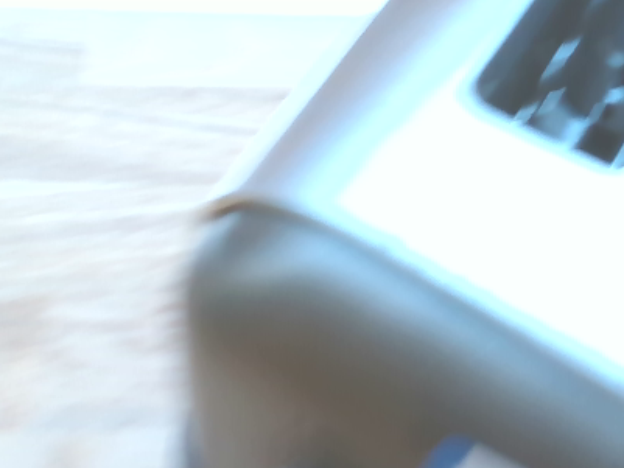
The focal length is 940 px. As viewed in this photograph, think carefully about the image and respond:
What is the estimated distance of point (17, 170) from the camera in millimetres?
402

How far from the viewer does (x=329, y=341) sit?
0.607 ft

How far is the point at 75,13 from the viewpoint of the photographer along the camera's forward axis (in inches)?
17.44

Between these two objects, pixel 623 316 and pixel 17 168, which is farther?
pixel 17 168

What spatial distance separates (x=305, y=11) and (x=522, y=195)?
0.29 metres

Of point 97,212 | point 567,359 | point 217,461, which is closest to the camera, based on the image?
point 567,359

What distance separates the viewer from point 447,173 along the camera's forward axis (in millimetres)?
187

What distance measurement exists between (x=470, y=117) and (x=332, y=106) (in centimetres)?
3.0

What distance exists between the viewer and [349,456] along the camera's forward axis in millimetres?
208

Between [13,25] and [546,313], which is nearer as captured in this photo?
[546,313]

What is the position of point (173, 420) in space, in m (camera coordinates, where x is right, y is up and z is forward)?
(-0.050, -0.068, 0.352)

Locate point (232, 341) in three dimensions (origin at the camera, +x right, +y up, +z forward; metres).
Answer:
(-0.017, -0.023, 0.202)

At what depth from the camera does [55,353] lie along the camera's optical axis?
1.192ft

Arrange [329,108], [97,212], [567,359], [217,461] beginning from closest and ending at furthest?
1. [567,359]
2. [329,108]
3. [217,461]
4. [97,212]

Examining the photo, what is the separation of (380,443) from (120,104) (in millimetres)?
266

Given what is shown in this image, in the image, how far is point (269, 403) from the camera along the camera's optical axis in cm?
21.4

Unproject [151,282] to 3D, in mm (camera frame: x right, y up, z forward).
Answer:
(-63, -19, 378)

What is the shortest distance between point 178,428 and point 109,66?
172 mm

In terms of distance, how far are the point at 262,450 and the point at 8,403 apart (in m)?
0.15

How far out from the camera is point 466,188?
0.18m

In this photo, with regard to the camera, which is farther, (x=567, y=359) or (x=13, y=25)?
(x=13, y=25)

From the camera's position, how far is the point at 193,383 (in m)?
0.24
